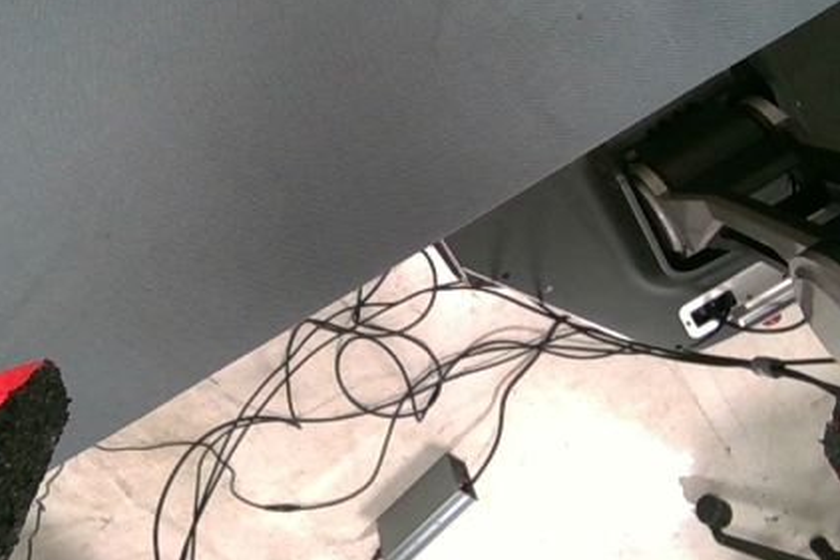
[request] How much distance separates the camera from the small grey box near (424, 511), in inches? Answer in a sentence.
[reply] The estimated depth of the small grey box near (424, 511) from the camera is 56.1 in.
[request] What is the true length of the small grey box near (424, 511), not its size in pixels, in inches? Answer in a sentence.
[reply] Tip to tip, the small grey box near (424, 511) measures about 9.9 in.
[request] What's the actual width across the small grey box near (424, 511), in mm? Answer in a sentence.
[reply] From the image, the width of the small grey box near (424, 511) is estimated at 104 mm.
